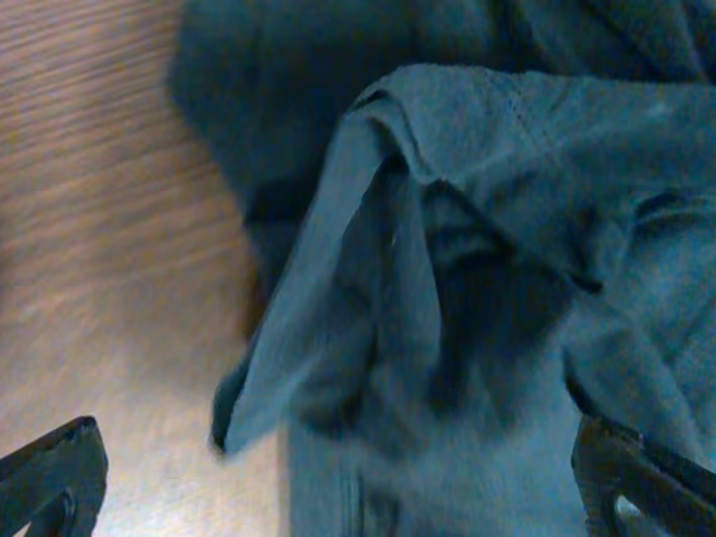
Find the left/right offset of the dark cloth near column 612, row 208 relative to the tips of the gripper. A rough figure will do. 0.08 metres right, more or less.
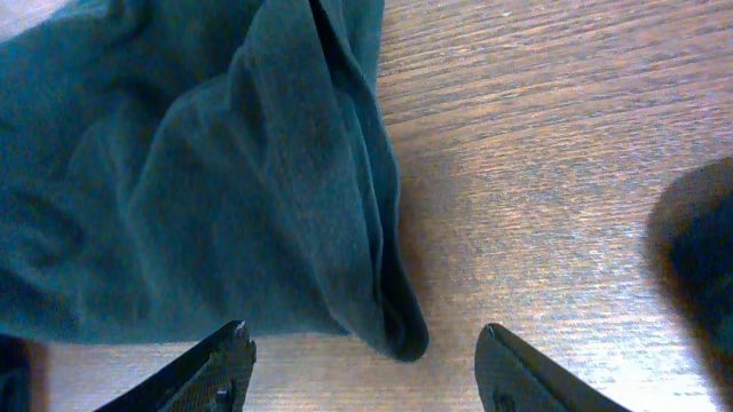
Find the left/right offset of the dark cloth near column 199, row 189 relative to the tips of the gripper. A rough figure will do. 0.06 metres left, more or less.
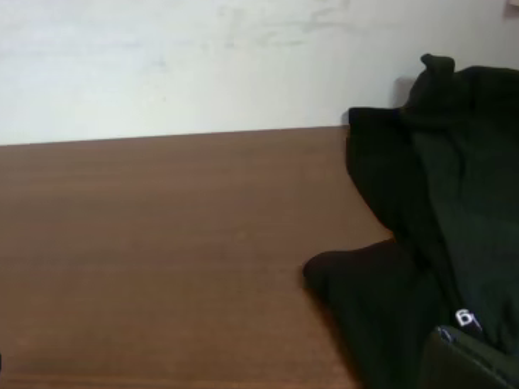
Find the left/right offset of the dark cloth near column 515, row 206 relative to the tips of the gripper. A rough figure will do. 0.26 metres right, more or less.
